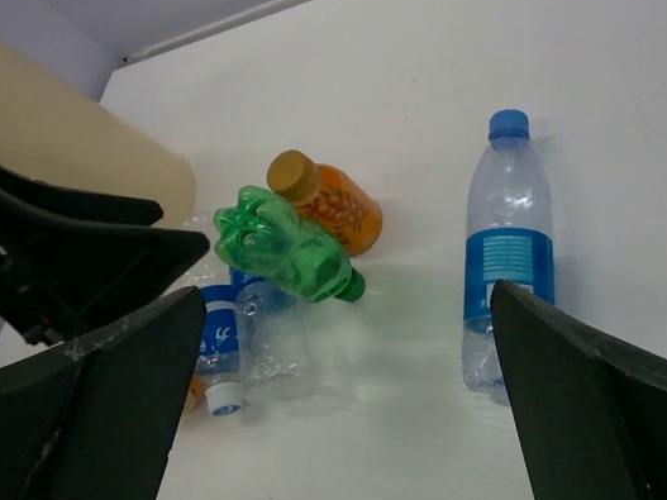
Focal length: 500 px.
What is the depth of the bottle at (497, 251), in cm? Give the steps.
Physical size ~ 5.9 cm
Endpoints: (466, 250), (552, 253)
Size in the image = sqrt((552 - 466)**2 + (253 - 250)**2) = 86 px
Distance from the camera = focal length * physical size / size in the image = 500 * 5.9 / 86 = 34.3 cm
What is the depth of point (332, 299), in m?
0.47
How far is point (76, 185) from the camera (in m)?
0.51
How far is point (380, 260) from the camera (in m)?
0.46
